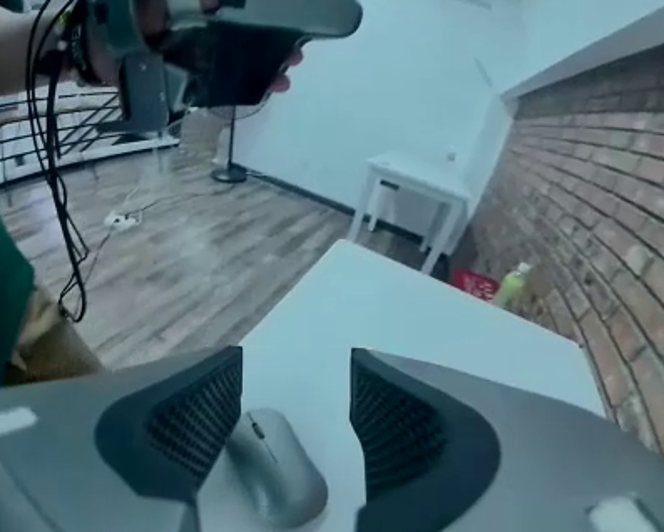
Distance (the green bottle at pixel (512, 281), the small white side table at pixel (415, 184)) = 73.0 cm
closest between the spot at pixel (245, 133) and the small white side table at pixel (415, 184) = the small white side table at pixel (415, 184)
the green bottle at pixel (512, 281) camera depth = 72.2 cm
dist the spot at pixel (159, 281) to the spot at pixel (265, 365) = 114.4 cm
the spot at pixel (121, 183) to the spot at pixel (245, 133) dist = 138.8 cm
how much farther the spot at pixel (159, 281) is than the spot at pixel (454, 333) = 70.7 cm
